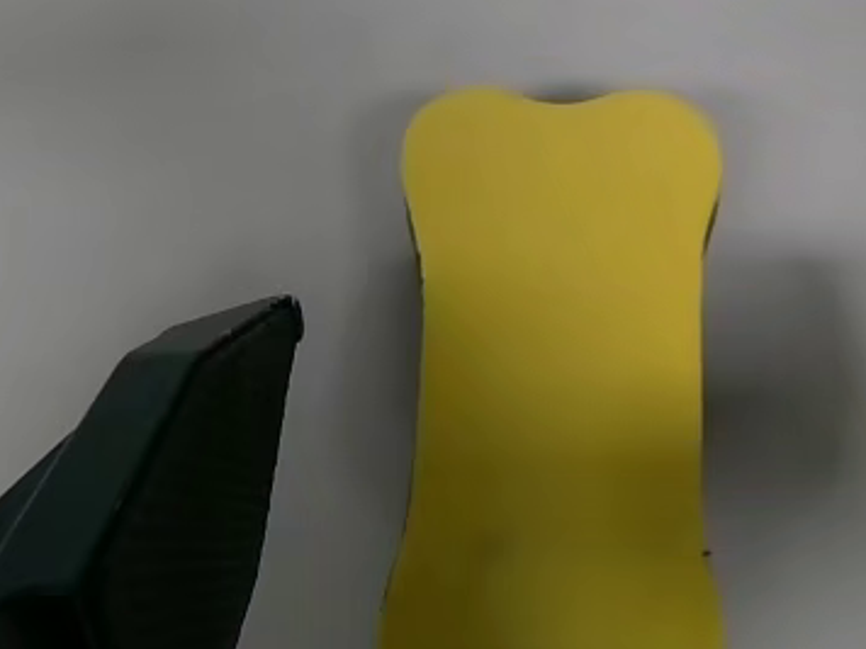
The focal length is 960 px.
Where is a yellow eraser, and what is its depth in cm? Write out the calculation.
Location: (553, 587)
Edges: (420, 412), (702, 416)
Apparent size = √((702 − 420)² + (416 − 412)²) = 282 px
True size ≈ 2.9 cm
Depth = focal length × true size ÷ apparent size = 960 × 2.9 ÷ 282 = 9.9 cm
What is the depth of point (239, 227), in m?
0.120
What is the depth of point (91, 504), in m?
0.063
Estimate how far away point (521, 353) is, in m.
0.099
